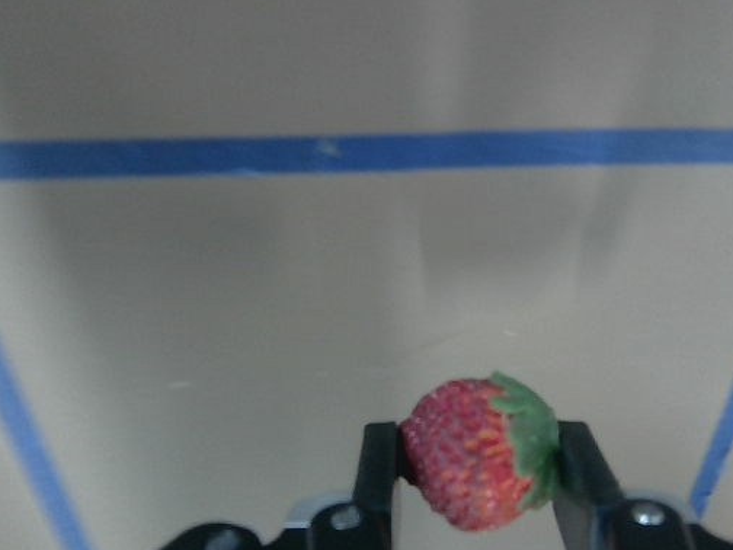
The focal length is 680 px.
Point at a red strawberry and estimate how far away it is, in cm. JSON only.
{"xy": [480, 437], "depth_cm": 13.1}
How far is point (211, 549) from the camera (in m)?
0.10
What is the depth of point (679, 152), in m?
0.18
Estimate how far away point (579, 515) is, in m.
0.12
